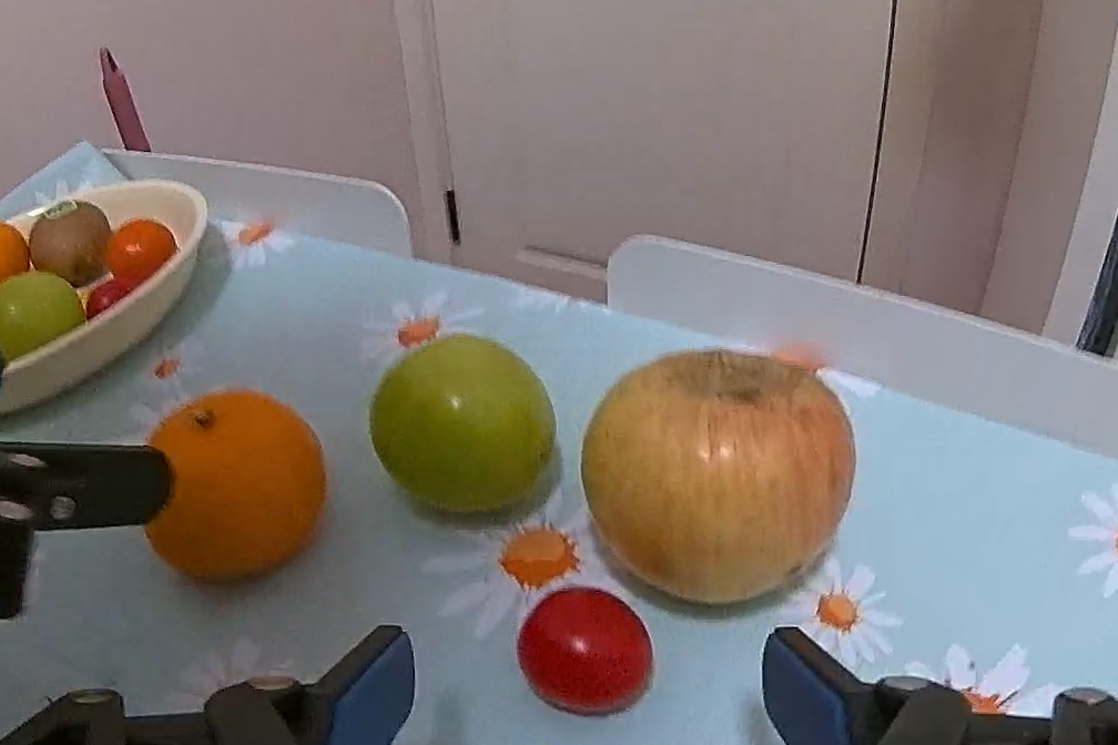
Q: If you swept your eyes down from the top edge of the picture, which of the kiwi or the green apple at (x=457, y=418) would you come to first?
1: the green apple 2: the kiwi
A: 2
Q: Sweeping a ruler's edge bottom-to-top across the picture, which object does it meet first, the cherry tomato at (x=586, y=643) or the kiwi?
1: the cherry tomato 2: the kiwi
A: 1
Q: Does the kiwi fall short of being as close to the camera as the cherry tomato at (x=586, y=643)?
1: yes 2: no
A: 1
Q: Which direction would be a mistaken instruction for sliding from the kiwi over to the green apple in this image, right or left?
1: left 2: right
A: 1
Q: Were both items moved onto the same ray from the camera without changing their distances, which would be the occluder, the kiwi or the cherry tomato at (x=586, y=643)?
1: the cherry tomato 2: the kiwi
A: 1
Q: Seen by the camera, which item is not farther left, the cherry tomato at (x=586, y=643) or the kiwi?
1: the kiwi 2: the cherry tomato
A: 2
